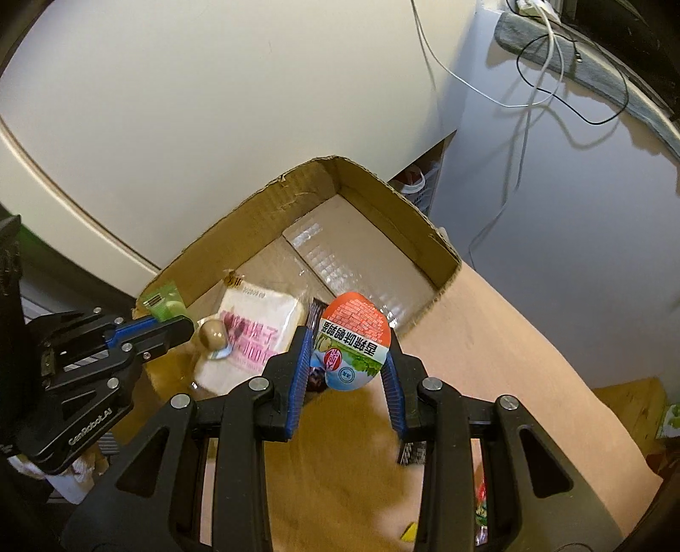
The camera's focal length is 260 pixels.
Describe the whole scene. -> Seen from above, a black gripper with blue-lined jaws holds a red, green and blue package by an open cardboard box on a tan surface. The box holds a white package with pink printing and other small items, and a second black gripper is at the left. Behind are pale panels and walls, with white and black cables hanging at the upper right.
How much distance separates the camera from the tan tabletop at pixel (489, 340)? Use a full sentence. -> In camera coordinates, the tan tabletop at pixel (489, 340) has a depth of 205 millimetres.
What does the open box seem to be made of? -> It seems to be made of brown corrugated cardboard.
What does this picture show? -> A black gripper holds a colourful round-topped package near an open box with a few packaged items in it, while another gripper reaches in from the left.
How much is the distance from the pink-and-white wrapped sandwich at pixel (255, 336) to the tan tabletop at pixel (489, 340)? Use a full sentence. -> distance from the pink-and-white wrapped sandwich at pixel (255, 336) to the tan tabletop at pixel (489, 340) is roughly 200 millimetres
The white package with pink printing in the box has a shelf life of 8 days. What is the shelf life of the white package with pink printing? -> 8 days
How much distance separates the camera from the pink-and-white wrapped sandwich at pixel (255, 336)? Use a full sentence. -> In this image, the depth of the pink-and-white wrapped sandwich at pixel (255, 336) is roughly 191 millimetres.
i need the depth for the spot at pixel (483, 191)
Use a full sentence. -> Relative to the camera, the spot at pixel (483, 191) sits at a depth of 588 millimetres.
